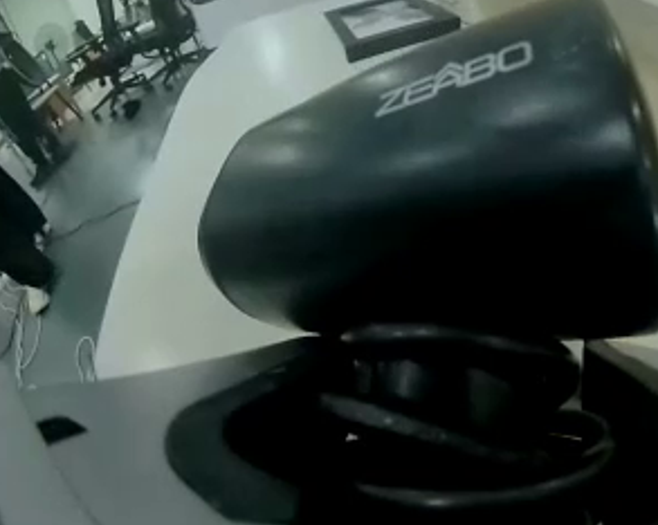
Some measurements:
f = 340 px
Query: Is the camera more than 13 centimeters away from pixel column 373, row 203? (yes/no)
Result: no
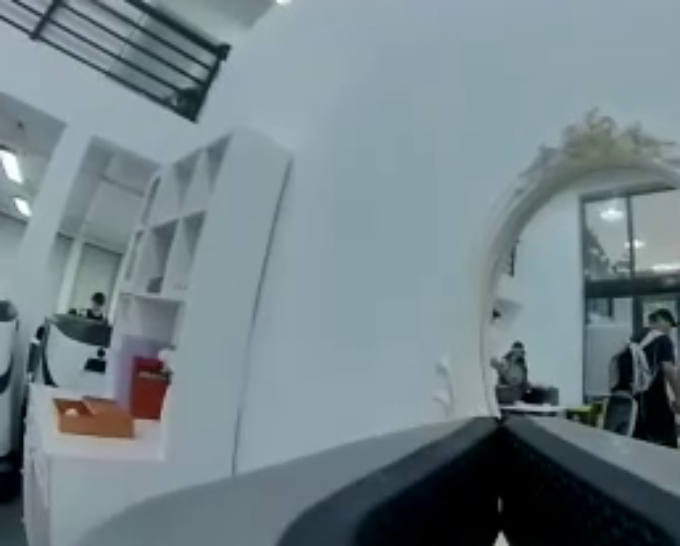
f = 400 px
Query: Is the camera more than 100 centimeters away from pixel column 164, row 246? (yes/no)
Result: yes
